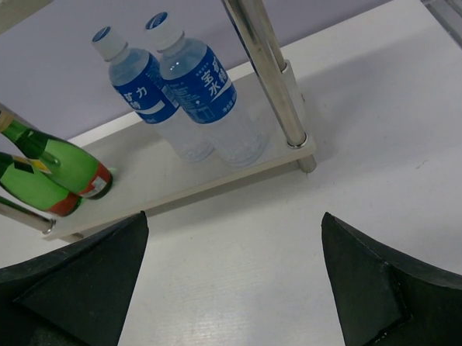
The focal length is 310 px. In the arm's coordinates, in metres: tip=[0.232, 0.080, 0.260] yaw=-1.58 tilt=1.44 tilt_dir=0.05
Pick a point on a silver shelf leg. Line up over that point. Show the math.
Silver shelf leg: at (269, 70)
Spot straight below the gripper: (333, 309)
Gap right in the image ≈ 0.000 m
Gap up in the image ≈ 0.196 m
Image right, in the arm's axes = (cos(yaw), sin(yaw)) = (cos(-1.58), sin(-1.58)) = (-0.009, -1.000)
Image up, in the arm's axes = (-sin(yaw), cos(yaw)) = (1.000, -0.009)
Move = gap right × image right + gap up × image up = 0.000 × (-0.009, -1.000) + 0.196 × (1.000, -0.009) = (0.196, -0.002) m
Goal = tip + move = (0.232, 0.080) + (0.196, -0.002) = (0.428, 0.078) m
Distance to move = √(0.196² + (-0.002)²) = 0.196 m
Lined up before moving (within 0.02 m)? 0.196 ≥ 0.02, so no
